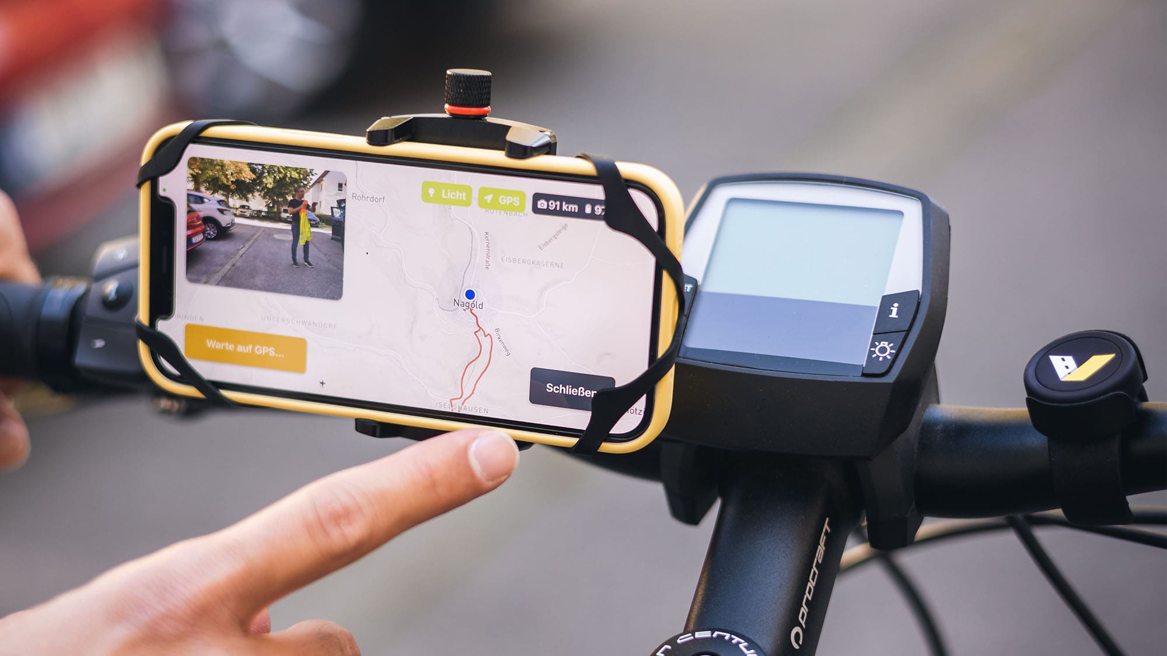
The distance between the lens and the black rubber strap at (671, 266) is 38.0 cm.
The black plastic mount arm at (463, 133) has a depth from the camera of 39.6 cm.
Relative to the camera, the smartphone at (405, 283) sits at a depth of 40.9 cm.
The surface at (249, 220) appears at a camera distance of 41.7 cm.
